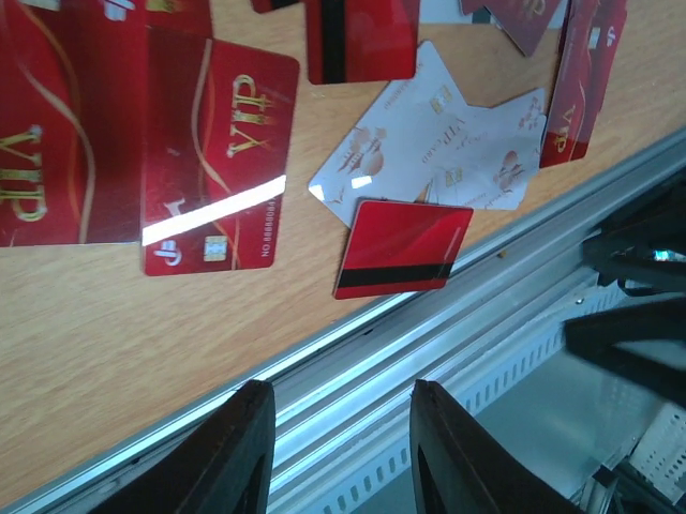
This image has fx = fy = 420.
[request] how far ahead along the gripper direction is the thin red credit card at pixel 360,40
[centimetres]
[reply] 11.6 cm
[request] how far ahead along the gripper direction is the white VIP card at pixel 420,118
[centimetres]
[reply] 13.6 cm
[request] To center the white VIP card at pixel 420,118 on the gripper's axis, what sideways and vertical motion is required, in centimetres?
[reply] Right by 3.5 cm, up by 4.3 cm
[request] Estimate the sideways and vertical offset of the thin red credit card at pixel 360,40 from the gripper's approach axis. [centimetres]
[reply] Right by 0.6 cm, up by 7.6 cm
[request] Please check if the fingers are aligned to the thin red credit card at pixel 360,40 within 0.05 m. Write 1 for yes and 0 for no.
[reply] 0
